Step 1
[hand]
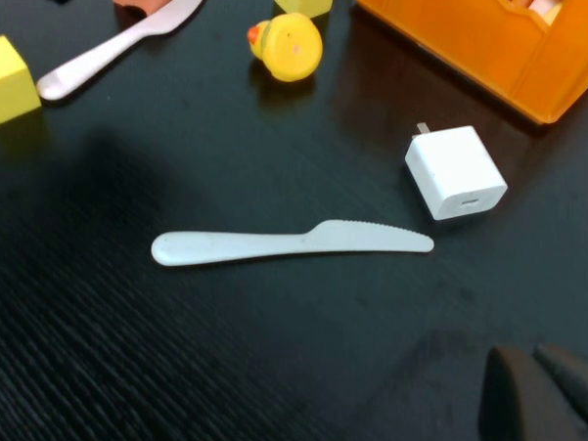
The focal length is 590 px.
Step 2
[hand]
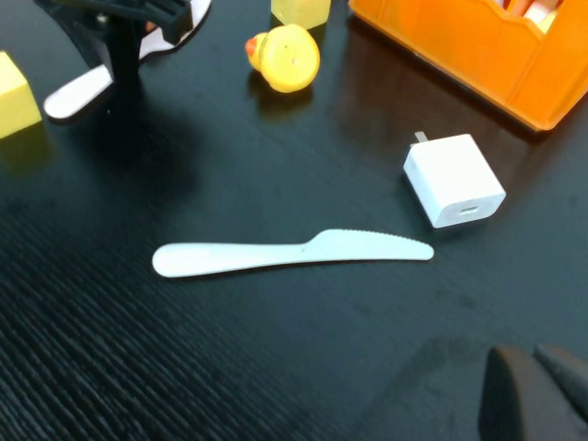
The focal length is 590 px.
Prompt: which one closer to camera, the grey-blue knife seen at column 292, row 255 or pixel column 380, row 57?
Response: That's the grey-blue knife seen at column 292, row 255.

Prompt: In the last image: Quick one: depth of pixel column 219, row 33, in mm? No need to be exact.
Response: 483 mm.

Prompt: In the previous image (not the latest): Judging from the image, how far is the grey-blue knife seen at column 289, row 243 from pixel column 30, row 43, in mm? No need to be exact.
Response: Straight line: 250 mm.

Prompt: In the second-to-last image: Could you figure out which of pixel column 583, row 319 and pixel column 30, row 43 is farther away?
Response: It would be pixel column 30, row 43.

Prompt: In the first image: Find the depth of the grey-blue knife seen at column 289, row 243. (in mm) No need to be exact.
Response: The depth is 372 mm.

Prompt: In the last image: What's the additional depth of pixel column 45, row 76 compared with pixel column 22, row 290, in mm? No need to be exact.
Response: 95 mm, approximately.

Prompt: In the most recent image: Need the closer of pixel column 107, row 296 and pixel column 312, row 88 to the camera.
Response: Pixel column 107, row 296 is nearer the lens.

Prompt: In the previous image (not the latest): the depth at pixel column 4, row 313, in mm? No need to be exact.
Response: Somewhere near 330 mm.

